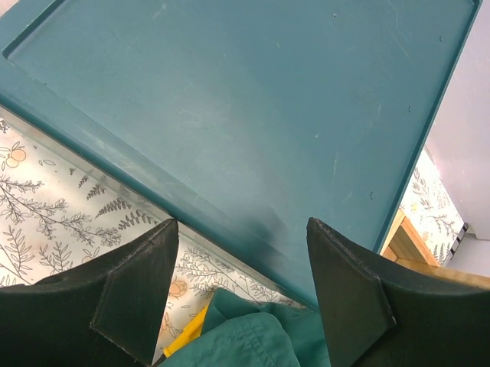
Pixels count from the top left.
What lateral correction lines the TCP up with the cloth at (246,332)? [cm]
Right: 0.2 cm.

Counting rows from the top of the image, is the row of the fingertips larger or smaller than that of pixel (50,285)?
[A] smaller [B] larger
A

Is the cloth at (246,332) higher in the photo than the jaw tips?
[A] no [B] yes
A

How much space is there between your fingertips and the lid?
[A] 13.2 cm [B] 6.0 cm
B

